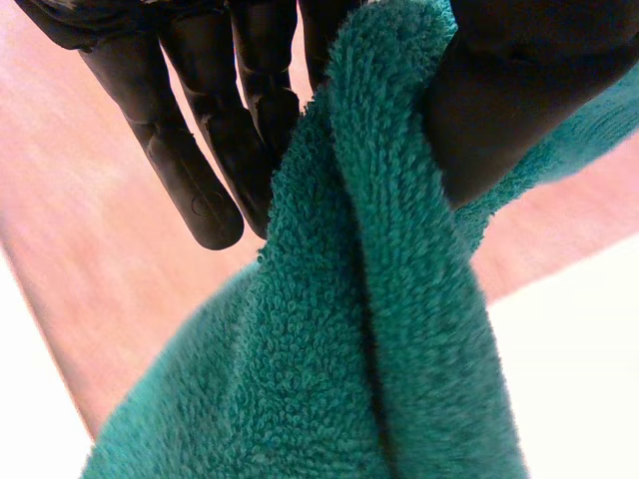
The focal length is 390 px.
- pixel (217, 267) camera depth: 67 centimeters
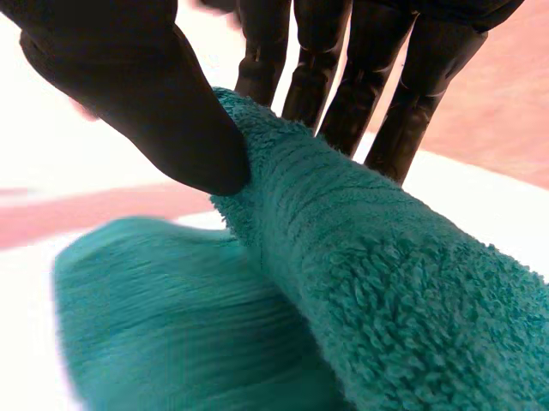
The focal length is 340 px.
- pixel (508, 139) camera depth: 56 centimeters
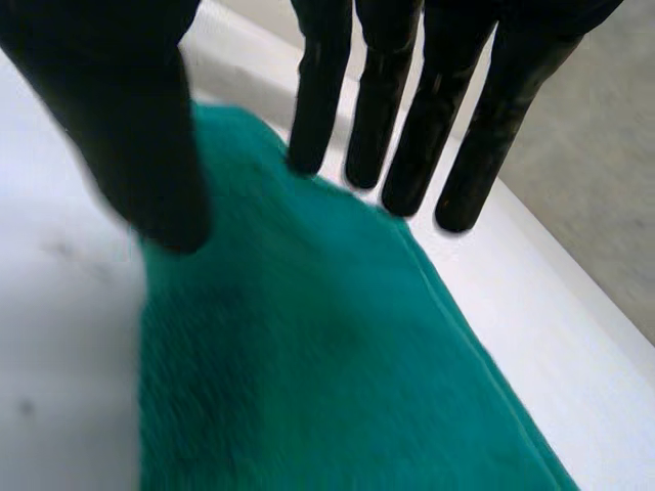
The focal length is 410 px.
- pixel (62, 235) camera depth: 17 centimeters
